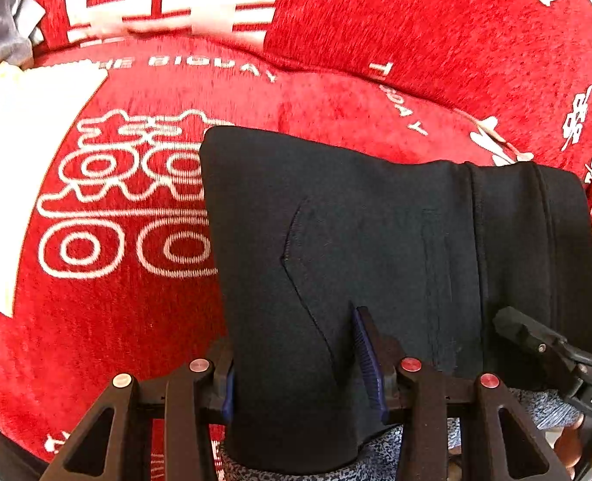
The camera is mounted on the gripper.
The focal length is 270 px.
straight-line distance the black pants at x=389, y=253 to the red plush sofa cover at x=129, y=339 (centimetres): 17
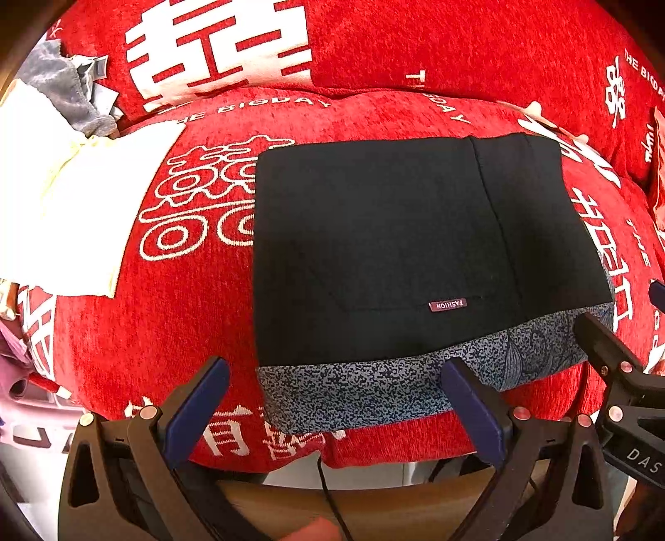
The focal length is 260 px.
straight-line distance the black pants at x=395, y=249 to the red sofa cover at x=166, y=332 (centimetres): 19
